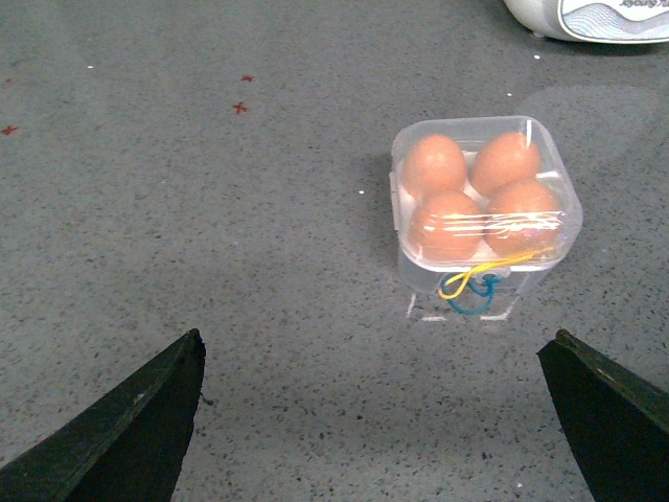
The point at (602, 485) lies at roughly 8.2 centimetres from the camera.
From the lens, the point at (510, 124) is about 25.8 centimetres away.
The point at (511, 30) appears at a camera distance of 44.6 centimetres.
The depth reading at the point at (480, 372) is 23.4 centimetres.
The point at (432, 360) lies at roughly 23.9 centimetres from the camera.
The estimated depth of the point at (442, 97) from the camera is 38.0 centimetres.
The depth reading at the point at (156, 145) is 35.3 centimetres.
